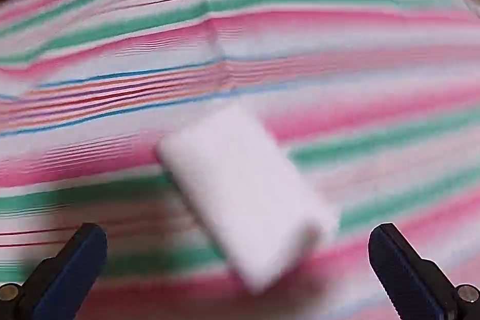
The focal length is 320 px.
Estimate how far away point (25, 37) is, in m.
0.230
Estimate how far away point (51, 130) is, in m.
0.192
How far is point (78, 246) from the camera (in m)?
0.087
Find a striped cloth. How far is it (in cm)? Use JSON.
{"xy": [17, 125], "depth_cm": 18.7}
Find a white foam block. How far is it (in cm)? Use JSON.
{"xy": [256, 204], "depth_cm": 16.1}
